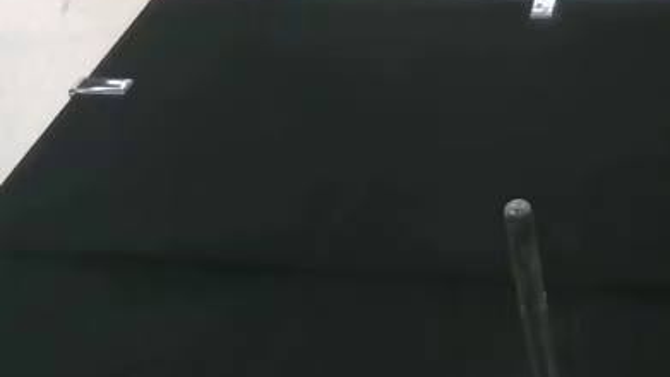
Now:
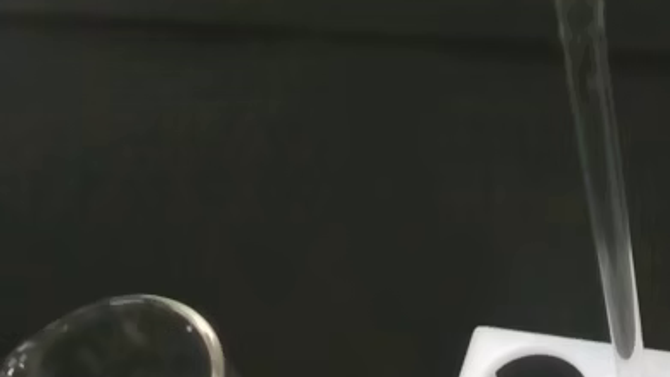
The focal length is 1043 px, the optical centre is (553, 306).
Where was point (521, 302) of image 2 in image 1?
out of view
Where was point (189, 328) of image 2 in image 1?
out of view
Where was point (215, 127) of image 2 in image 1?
[240, 345]
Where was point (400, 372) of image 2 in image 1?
out of view
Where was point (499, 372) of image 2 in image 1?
out of view
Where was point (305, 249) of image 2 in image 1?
out of view
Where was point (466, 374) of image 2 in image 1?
out of view
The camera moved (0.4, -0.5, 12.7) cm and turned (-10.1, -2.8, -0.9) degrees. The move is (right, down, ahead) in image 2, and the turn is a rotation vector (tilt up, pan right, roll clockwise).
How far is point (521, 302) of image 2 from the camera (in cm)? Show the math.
In image 1: out of view, so can't triangulate
Depth ≈ 41.3 cm
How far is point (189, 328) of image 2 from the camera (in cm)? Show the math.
In image 1: out of view, so can't triangulate
Depth ≈ 30.8 cm
